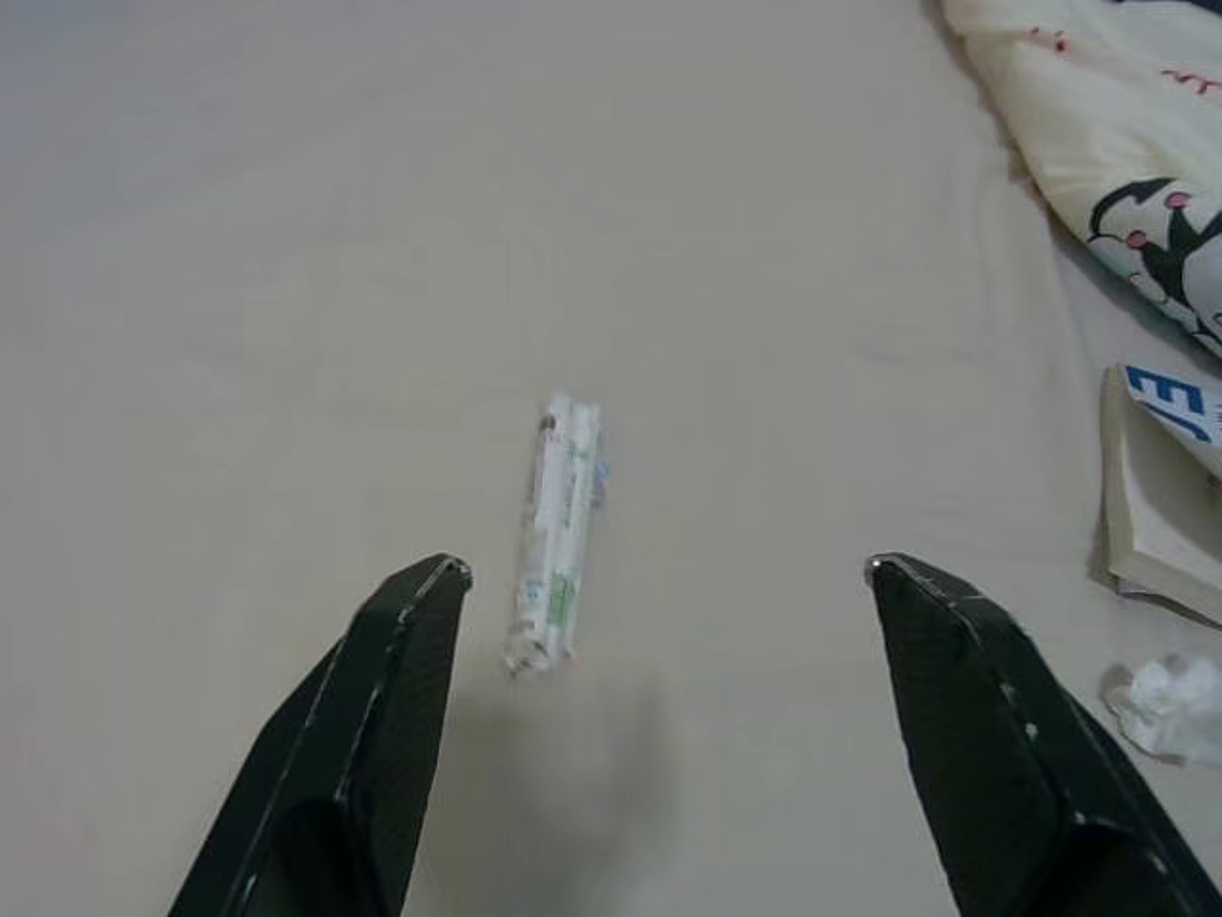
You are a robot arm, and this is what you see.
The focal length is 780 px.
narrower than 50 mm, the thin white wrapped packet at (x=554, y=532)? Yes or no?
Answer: Yes.
